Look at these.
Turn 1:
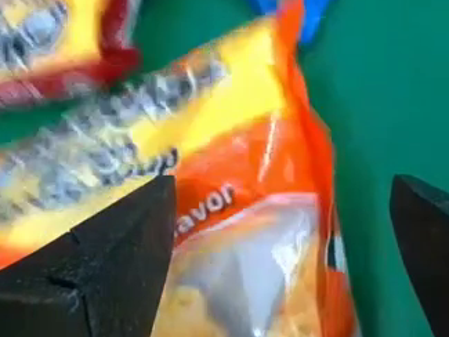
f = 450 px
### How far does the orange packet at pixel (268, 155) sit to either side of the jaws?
6 millimeters to the left.

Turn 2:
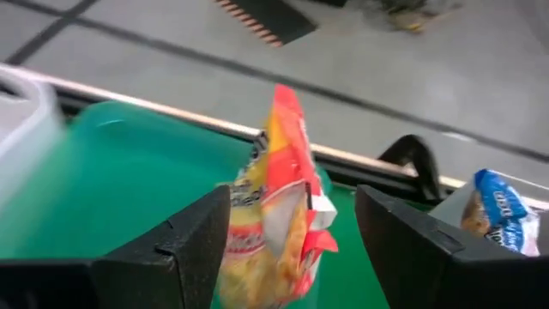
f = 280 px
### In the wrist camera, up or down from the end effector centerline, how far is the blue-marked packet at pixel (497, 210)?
53 millimeters down.

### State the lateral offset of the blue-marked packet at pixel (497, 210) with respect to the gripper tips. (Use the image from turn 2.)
154 millimeters to the right.

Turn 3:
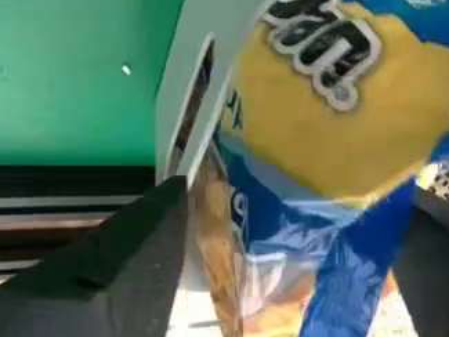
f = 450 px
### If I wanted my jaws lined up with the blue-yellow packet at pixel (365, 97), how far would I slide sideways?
9 millimeters to the right.

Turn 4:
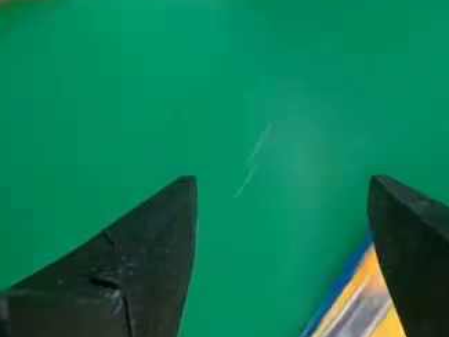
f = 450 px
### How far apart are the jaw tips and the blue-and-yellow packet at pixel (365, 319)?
Around 110 millimeters.

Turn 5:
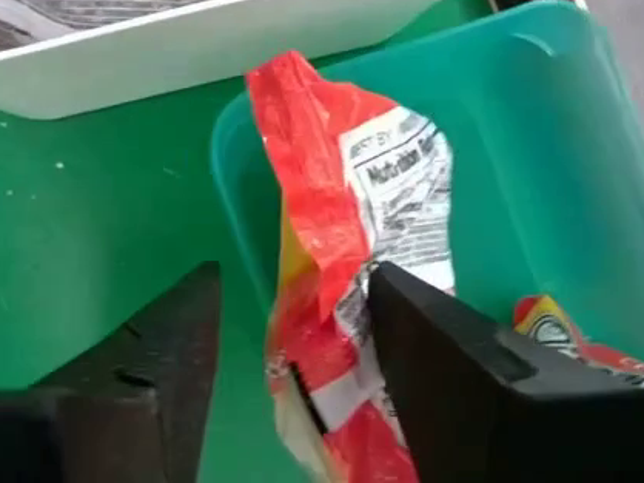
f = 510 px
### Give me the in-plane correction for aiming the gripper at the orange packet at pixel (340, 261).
5 millimeters to the right, 12 millimeters up.

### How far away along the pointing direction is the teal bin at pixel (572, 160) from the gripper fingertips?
Around 82 millimeters.

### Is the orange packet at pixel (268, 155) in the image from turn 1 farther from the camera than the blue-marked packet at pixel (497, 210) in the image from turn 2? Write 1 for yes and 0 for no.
0

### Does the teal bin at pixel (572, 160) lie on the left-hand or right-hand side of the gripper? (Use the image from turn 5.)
Right.

